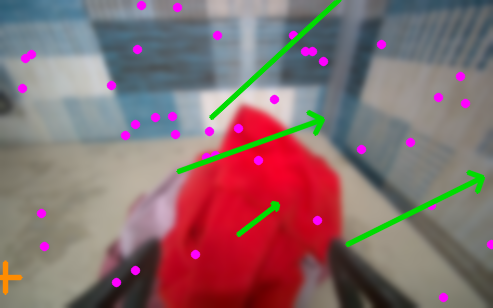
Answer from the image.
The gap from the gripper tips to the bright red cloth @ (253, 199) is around 4.5 centimeters.
